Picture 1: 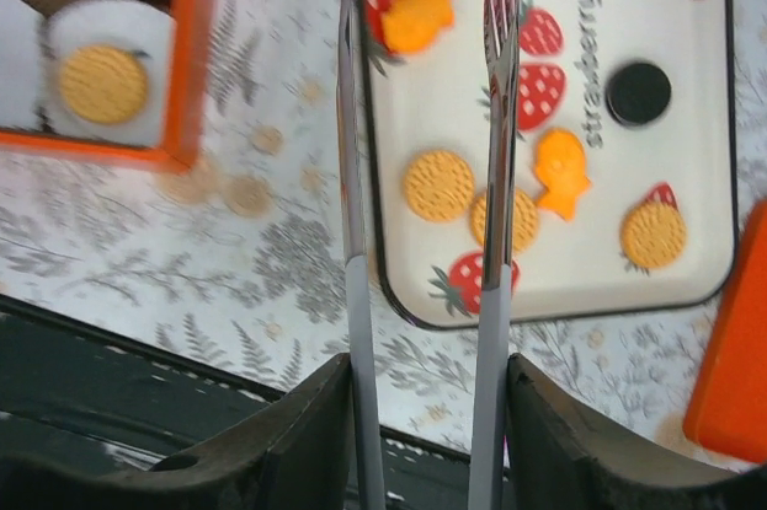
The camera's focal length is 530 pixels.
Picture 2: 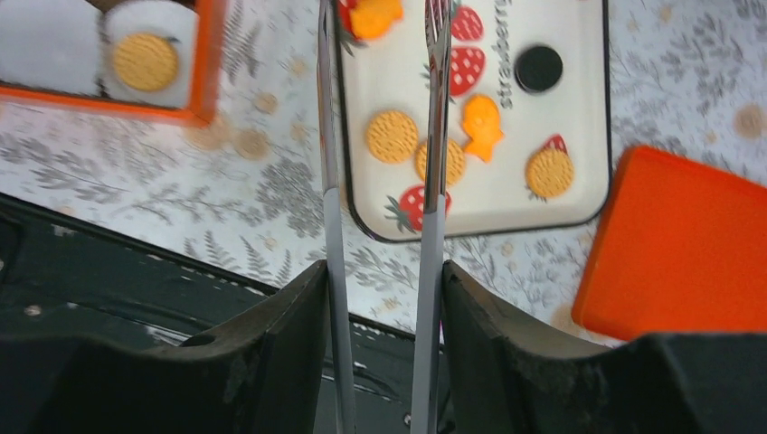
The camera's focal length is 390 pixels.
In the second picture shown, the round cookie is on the right.
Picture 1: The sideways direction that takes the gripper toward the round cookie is right.
